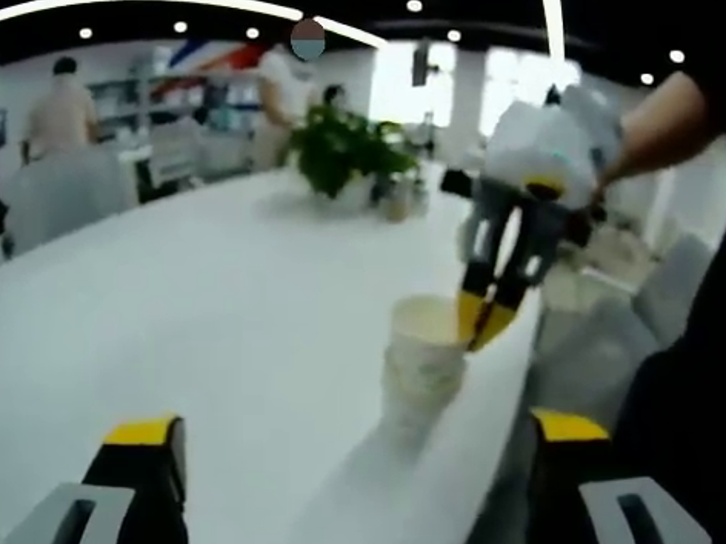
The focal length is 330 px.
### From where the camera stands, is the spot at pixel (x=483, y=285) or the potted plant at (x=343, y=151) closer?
spot at pixel (x=483, y=285)

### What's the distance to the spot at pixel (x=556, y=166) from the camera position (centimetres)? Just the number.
15.0

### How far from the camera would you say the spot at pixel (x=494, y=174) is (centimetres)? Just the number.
18.7

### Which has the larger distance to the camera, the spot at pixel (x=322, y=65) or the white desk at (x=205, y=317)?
spot at pixel (x=322, y=65)

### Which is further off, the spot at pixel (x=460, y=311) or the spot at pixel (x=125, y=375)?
spot at pixel (x=125, y=375)

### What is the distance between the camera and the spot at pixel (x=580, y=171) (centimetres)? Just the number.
14.6

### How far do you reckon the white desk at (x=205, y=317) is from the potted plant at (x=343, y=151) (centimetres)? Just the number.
51.9

